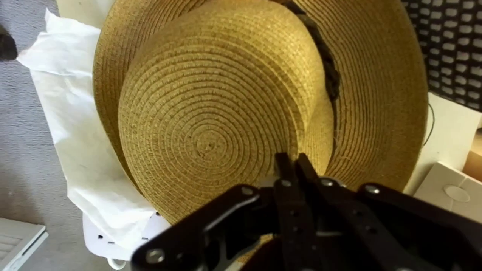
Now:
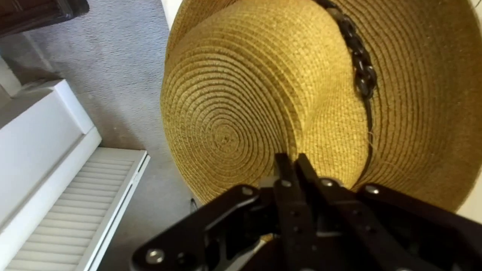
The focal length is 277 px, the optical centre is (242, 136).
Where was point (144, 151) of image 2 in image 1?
[42, 227]
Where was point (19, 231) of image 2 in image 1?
out of view
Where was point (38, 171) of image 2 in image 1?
out of view
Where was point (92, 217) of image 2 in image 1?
out of view
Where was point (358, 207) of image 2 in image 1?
on the gripper
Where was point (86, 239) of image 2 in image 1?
out of view
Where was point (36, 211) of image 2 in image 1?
out of view
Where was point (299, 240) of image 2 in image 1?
on the gripper
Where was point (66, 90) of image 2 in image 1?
out of view
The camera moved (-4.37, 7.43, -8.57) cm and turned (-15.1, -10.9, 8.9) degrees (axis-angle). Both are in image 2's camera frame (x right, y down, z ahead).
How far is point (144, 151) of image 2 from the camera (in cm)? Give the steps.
In image 1: (42, 227)
Lens distortion: small
With the camera's turn undone = (42, 227) rotated by (15.1, 10.9, -8.9) degrees = (130, 167)
Disparity in y = 167 − 151 = 16 px
Pixels from centre = 167 − 136 = 31 px
Depth = (focal length × move down − pixels from centre × move ahead) ÷ disparity = (277 × 7.43 − 31 × (-8.57)) ÷ 16 = (2058.11 − (-265.67)) ÷ 16 = 2323.78 ÷ 16 = 145.2 cm
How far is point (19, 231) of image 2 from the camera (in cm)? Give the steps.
In image 1: out of view, so can't triangulate
Depth ≈ 102.1 cm
